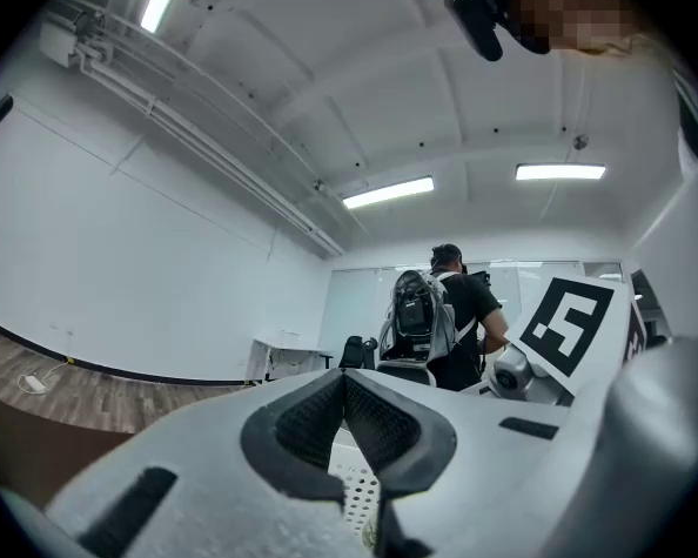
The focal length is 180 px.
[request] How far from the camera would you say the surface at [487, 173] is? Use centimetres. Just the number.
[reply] 214.8
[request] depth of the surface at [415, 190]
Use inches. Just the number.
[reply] 75.3
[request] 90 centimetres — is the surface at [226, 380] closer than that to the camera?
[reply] no
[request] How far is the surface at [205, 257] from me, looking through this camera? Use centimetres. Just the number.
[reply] 185.1
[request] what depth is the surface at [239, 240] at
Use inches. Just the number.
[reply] 88.9
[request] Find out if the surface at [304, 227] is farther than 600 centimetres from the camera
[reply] no
